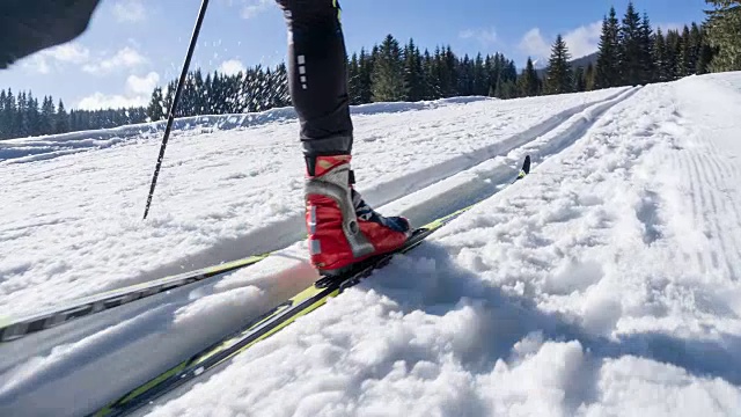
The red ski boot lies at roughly 119.9 cm from the camera.
